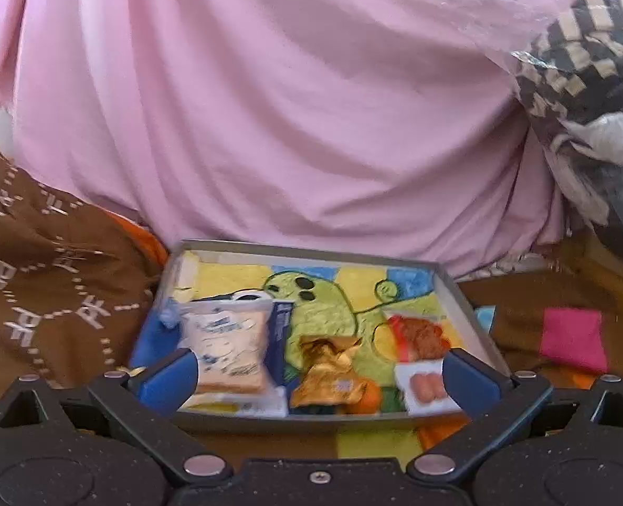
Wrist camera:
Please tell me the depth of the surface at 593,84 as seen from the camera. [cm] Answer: roughly 30.8 cm
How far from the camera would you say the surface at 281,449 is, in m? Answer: roughly 0.293 m
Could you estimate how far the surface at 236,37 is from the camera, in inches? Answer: roughly 17.2 in
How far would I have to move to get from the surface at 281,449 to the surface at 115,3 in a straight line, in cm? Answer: roughly 52.2 cm
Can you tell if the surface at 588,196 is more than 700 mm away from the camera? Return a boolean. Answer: false
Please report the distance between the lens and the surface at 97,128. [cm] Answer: roughly 42.3 cm
